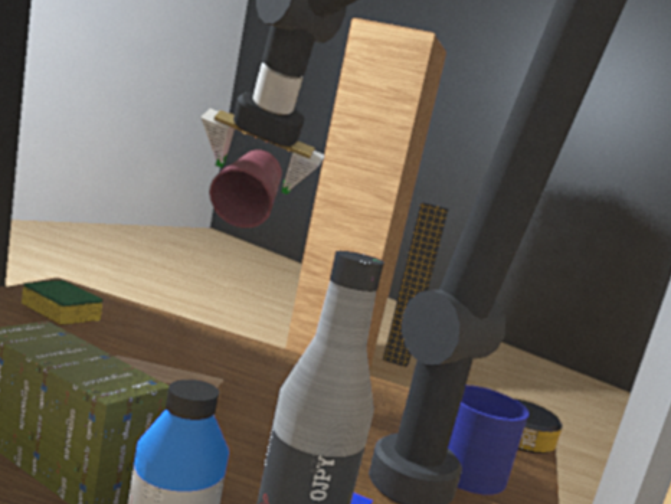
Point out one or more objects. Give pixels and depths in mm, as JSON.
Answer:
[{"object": "bottle", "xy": [314, 441], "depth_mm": 358}]

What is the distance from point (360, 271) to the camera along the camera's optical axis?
0.356 metres

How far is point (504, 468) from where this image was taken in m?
0.580

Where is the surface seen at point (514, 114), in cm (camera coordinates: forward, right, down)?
(48.2, 13.9, -10.5)

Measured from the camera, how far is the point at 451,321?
0.501 metres

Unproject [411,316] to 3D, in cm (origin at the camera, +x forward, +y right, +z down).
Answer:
(53.3, 6.6, 5.6)

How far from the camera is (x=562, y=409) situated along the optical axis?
2.654 m

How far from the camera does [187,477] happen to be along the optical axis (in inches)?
14.14

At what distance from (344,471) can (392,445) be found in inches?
8.22

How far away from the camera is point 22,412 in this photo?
1.560 ft

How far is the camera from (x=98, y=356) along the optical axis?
19.56 inches

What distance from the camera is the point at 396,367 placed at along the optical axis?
2750 millimetres
